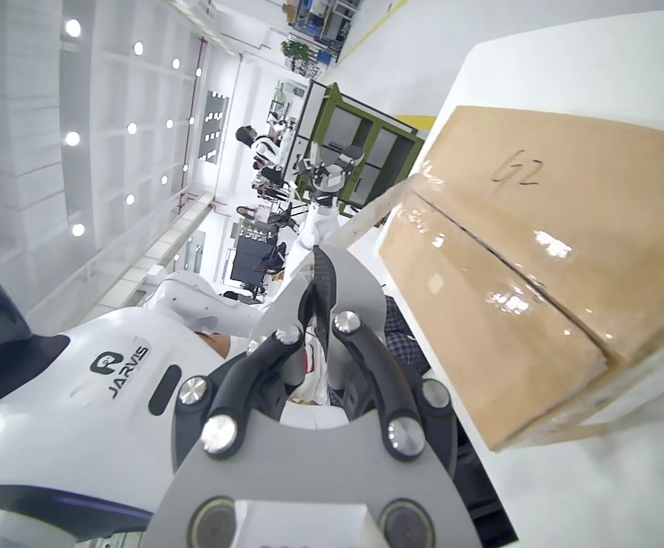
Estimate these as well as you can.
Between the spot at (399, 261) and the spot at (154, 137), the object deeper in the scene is the spot at (154, 137).
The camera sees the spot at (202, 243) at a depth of 20ft.
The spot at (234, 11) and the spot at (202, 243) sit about 16ft from each other.
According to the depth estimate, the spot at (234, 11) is 15ft from the camera.
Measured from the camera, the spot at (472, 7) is 5ft away.
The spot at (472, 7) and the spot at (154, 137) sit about 19ft from each other.
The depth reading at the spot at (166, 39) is 14ft.
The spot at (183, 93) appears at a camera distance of 18ft.
